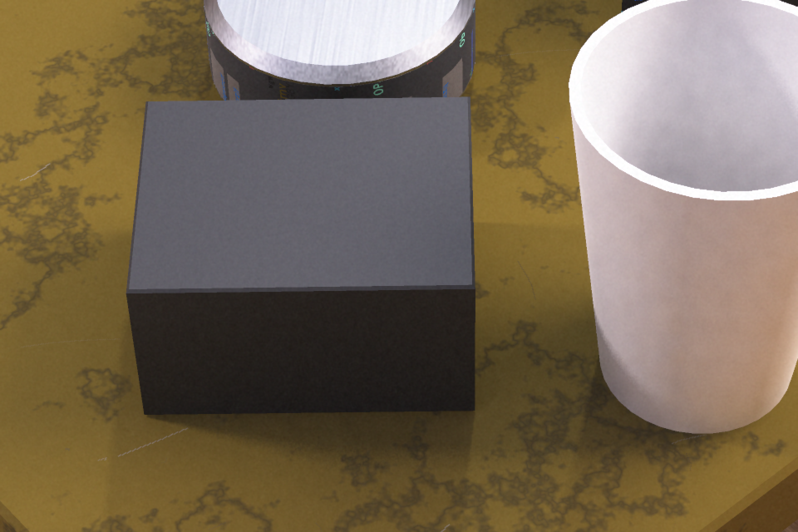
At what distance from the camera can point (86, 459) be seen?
69.4 centimetres

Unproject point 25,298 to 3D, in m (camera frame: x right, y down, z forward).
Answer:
(-0.110, 0.009, 0.737)

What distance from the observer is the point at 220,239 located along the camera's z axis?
679mm

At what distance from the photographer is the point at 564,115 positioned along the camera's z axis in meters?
0.785

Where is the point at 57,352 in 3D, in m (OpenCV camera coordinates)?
(-0.099, 0.025, 0.722)

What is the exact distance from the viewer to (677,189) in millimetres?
615

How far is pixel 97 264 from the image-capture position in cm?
74.5

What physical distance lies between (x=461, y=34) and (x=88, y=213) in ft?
0.415

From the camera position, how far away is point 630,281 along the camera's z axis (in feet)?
2.144

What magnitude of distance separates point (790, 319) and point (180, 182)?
0.172 m

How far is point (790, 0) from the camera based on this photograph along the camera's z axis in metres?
0.780

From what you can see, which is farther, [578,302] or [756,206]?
[578,302]

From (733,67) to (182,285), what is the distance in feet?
0.525

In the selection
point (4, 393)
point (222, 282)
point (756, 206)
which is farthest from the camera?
point (4, 393)

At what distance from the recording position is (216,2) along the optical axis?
772mm

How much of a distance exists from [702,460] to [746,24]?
0.121 meters

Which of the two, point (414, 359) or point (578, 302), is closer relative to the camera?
point (414, 359)
